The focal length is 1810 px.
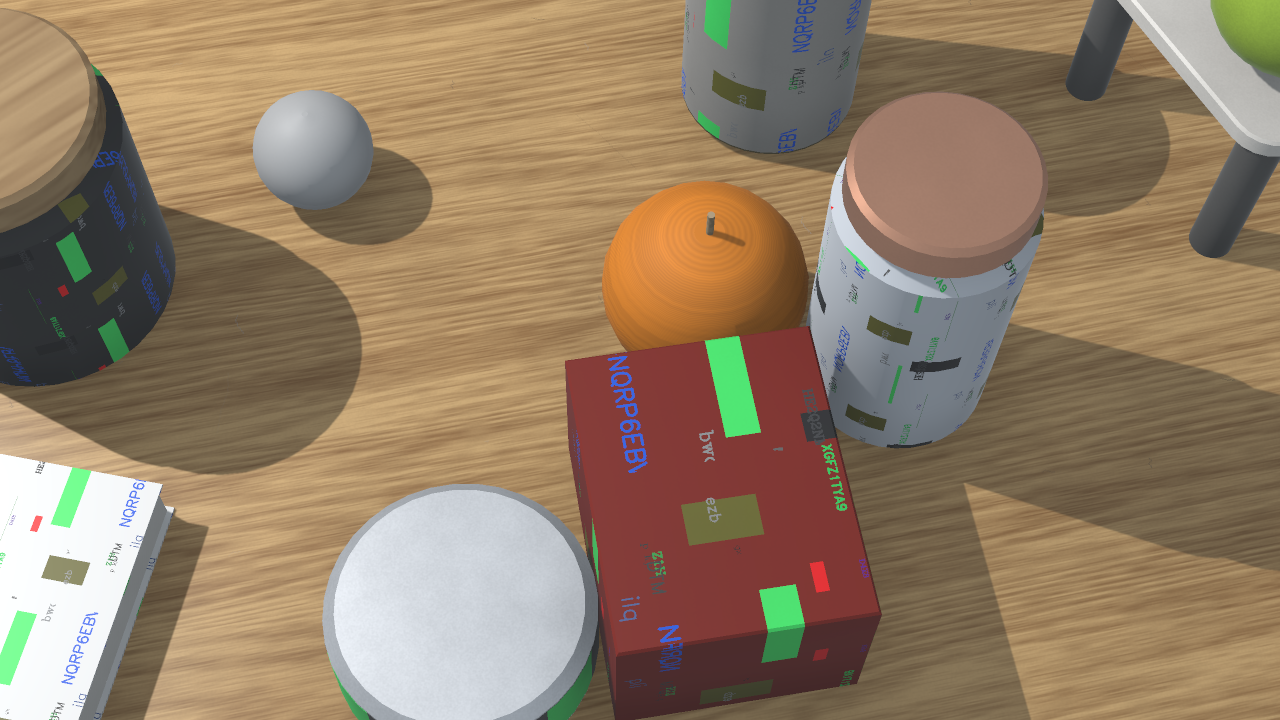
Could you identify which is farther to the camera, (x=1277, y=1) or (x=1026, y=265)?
(x=1277, y=1)

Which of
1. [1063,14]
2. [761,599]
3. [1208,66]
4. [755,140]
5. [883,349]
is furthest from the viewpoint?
[1063,14]

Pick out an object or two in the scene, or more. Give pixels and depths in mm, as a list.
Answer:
- jar [923, 264]: 520 mm
- can [462, 610]: 554 mm

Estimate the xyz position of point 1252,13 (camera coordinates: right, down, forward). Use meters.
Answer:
(0.196, -0.111, 0.581)

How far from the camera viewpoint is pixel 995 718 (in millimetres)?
577

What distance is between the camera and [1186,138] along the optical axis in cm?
68.8

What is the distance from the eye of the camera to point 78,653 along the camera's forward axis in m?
0.562

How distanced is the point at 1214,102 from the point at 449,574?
29.9cm

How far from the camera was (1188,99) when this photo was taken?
0.697m

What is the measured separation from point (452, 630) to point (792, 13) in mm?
232

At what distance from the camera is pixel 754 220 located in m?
0.594

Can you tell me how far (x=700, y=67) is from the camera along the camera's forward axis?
0.655 meters

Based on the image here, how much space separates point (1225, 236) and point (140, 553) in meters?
0.392

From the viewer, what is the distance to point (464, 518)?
0.569 meters

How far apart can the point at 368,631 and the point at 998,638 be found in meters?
0.203

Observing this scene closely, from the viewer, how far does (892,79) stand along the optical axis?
0.700 meters

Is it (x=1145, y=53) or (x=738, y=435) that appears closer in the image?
(x=738, y=435)

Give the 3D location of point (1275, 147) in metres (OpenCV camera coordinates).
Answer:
(0.211, -0.071, 0.602)
